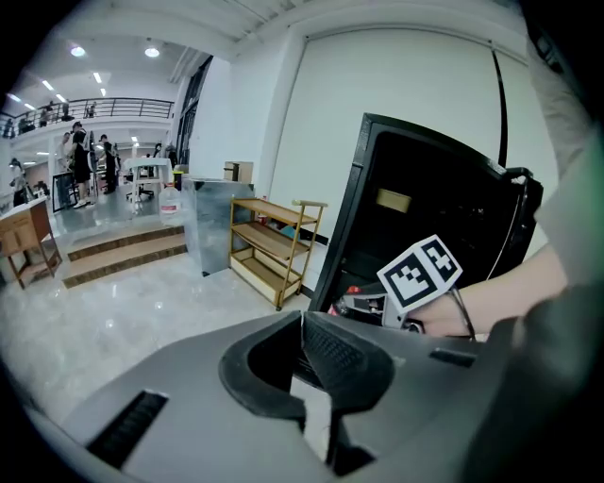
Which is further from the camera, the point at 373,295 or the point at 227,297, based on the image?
the point at 227,297

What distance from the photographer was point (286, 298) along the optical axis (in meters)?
1.162

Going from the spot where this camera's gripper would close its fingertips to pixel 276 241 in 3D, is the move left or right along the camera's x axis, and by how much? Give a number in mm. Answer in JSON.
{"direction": "left", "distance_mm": 189}

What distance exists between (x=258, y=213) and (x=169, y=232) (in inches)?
49.23

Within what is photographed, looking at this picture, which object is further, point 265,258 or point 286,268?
point 265,258

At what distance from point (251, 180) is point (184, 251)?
1.131 metres

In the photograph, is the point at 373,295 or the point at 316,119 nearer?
the point at 373,295

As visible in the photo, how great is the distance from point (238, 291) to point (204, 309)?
1.039 ft

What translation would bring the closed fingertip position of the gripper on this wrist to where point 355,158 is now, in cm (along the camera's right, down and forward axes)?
(10.1, -21.5, 14.3)

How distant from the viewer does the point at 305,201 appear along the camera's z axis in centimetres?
75.2

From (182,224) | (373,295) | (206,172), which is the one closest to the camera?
(373,295)

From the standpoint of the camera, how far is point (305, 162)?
1138 millimetres

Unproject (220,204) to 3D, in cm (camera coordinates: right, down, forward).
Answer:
(-64.9, -28.8, 104.9)

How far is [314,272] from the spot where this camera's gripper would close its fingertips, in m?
1.052

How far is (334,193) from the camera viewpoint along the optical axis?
1.065 metres

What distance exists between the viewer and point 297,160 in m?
1.171

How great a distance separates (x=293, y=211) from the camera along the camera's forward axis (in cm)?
107.7

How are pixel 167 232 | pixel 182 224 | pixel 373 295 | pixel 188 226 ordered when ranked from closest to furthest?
1. pixel 373 295
2. pixel 188 226
3. pixel 167 232
4. pixel 182 224

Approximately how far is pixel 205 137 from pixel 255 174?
5.480 ft

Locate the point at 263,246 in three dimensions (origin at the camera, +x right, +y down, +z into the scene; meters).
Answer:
(-0.253, 0.046, 0.955)

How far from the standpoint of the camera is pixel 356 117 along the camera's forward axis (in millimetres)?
821

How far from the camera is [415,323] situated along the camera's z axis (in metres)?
0.148

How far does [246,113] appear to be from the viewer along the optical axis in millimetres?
1165

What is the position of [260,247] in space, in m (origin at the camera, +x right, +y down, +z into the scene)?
(-0.285, 0.054, 0.976)

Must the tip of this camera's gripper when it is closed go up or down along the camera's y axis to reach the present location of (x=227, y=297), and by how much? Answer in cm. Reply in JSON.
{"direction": "down", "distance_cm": 41.0}

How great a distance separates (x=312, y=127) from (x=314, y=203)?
74.8 centimetres

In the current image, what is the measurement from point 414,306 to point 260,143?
4.830 ft
